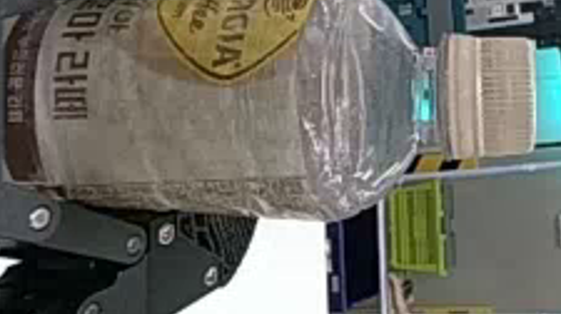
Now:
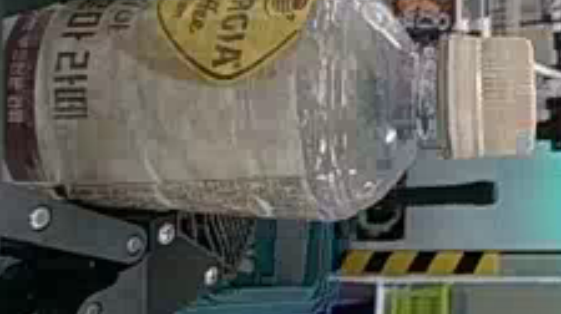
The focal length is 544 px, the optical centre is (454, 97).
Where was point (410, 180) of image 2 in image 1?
hidden
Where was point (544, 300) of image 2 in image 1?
[521, 187]
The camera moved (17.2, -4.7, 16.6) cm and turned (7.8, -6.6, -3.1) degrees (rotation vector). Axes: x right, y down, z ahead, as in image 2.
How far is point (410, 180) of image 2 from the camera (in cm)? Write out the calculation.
Same point in image 1: hidden, so can't triangulate
Depth ≈ 226.0 cm
